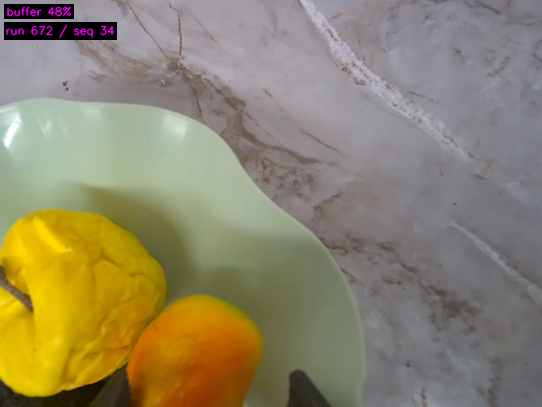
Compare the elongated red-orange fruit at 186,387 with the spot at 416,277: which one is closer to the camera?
The elongated red-orange fruit at 186,387 is closest.
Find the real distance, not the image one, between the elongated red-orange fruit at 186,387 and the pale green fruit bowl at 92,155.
Close to 9.0 cm.
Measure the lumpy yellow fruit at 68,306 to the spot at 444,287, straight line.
Best guess: 17.3 cm.
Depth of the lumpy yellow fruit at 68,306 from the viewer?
Looks like 8.4 cm.
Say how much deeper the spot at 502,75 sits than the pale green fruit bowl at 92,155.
9.1 cm more distance.
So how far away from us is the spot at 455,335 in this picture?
Its depth is about 16.4 cm.
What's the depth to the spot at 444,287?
It's roughly 16.9 cm from the lens.
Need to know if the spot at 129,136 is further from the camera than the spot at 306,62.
no
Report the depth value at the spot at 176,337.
It's roughly 8.4 cm from the lens.
